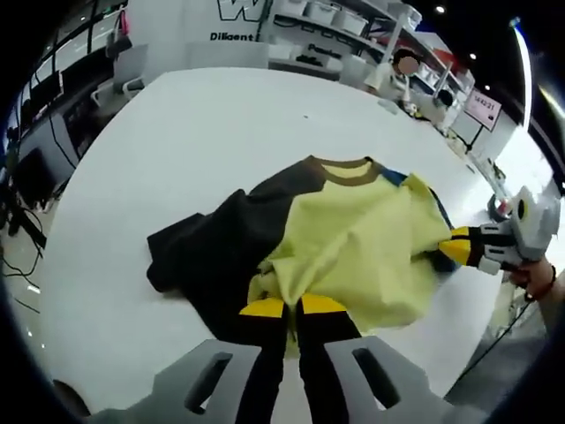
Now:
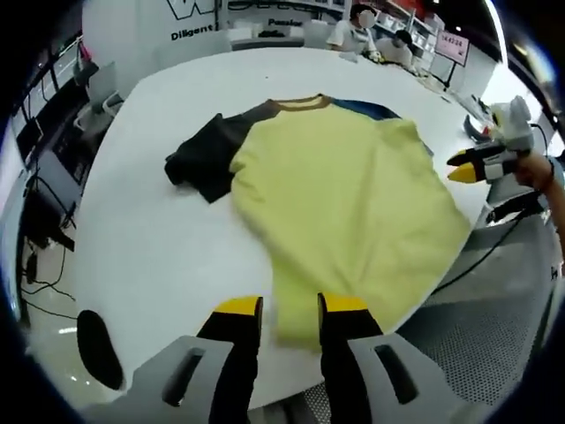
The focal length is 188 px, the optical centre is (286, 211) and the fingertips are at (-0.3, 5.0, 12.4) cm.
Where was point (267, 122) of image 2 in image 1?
[309, 198]
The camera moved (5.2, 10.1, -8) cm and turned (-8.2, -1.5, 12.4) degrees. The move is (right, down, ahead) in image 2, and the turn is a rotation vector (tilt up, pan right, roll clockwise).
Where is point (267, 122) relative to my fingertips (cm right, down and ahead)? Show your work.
Match in image 1: (309, 198)
Lens distortion: too large to triangulate
Depth ≈ 25.8 cm
Right of the camera ≈ -3.0 cm
Down from the camera ≈ -13.4 cm
From the fingertips = (right, down, depth) − fingertips = (-3.0, -13.4, 25.8) − (-0.3, 5.0, 12.4) = (-2.7, -18.4, 13.4) cm
Between the fingers? no
